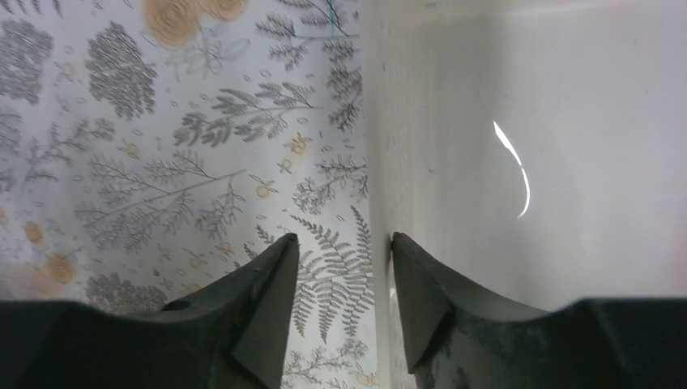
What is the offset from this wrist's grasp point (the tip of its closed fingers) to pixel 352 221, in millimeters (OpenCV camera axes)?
(4, -3, 83)

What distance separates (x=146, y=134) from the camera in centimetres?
25.2

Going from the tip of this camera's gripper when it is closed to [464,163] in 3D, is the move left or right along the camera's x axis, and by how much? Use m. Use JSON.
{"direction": "right", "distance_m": 0.069}

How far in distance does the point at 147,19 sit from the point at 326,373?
0.283 m

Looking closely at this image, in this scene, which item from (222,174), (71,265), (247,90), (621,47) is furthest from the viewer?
(71,265)

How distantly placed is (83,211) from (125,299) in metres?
0.083

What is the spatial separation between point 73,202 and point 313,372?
242 millimetres

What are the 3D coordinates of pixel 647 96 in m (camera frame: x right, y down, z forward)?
(0.148, -0.050, 0.170)

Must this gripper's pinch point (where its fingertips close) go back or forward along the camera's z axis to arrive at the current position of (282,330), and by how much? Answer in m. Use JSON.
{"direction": "back", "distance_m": 0.033}

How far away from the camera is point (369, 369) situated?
0.261 m

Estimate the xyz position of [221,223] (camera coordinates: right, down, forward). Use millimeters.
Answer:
(-92, 18, 257)

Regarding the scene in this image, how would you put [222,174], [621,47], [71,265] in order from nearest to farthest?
[621,47]
[222,174]
[71,265]

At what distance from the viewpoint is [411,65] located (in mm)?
197

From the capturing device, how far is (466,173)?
0.203 m

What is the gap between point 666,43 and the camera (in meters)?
0.164

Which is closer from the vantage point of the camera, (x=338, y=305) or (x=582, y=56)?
(x=582, y=56)

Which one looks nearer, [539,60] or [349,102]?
[539,60]

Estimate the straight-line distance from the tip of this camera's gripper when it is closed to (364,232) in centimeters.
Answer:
8.4

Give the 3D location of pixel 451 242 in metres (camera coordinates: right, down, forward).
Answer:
(0.065, 0.027, 0.216)

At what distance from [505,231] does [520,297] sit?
45mm

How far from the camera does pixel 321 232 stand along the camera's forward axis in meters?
0.239

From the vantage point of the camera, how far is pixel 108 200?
0.911 feet

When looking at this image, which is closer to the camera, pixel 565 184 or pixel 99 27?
pixel 565 184

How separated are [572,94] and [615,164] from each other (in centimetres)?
4.3

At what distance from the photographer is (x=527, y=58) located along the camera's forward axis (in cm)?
18.1

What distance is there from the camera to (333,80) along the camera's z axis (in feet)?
0.689

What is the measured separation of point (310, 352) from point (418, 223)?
0.137 meters
